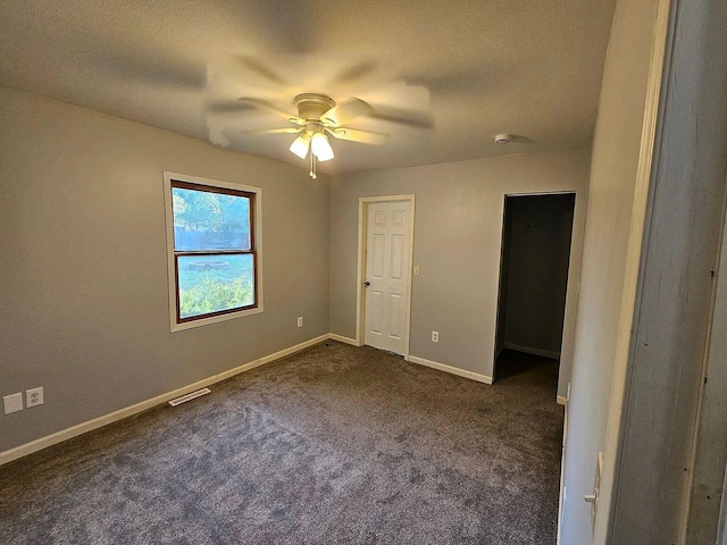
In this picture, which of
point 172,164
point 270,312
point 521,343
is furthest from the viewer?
point 521,343

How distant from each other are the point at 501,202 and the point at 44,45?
134 inches

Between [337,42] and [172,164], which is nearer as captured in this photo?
[337,42]

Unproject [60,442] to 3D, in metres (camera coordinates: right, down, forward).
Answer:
(-2.17, 1.22, 2.37)

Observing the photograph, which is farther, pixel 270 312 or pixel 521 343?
pixel 521 343

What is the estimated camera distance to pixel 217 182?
321 cm

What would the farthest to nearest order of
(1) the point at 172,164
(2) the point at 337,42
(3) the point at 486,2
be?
(1) the point at 172,164 → (2) the point at 337,42 → (3) the point at 486,2

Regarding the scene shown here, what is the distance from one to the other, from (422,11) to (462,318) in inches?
116

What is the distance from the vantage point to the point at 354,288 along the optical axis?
4531 millimetres

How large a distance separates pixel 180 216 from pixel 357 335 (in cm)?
260

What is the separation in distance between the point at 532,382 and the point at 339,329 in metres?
2.49

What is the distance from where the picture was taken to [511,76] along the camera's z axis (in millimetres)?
1737

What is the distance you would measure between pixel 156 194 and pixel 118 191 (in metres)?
0.27

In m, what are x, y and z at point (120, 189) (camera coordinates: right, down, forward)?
(-1.89, -0.65, 2.57)

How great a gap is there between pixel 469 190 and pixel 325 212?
1.95m

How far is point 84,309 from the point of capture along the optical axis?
244 cm

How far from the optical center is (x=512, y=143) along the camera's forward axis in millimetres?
2861

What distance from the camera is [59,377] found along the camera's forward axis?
236cm

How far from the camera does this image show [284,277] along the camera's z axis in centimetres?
405

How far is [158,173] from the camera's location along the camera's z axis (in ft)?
9.14

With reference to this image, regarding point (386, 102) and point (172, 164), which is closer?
point (386, 102)

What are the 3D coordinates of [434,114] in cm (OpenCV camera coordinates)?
(48, -108, 225)

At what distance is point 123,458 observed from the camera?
7.30 ft
